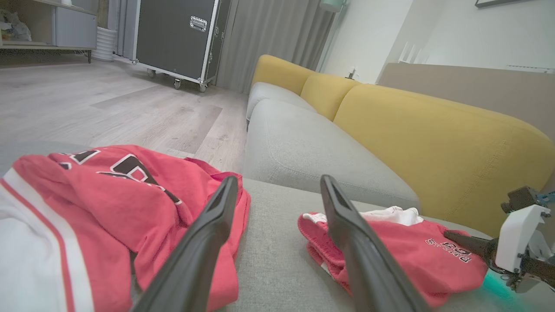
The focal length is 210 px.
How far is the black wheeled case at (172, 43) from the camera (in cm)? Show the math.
Physical size: about 73.0 cm
Edge pixels: (136, 42), (211, 46)
Size in the image = sqrt((211 - 136)^2 + (46 - 42)^2) = 75 px
Distance from the camera = focal length * physical size / size in the image = 210 * 73.0 / 75 = 204.4 cm
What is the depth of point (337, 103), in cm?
164.0
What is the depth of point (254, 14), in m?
2.985
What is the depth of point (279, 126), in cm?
86.0
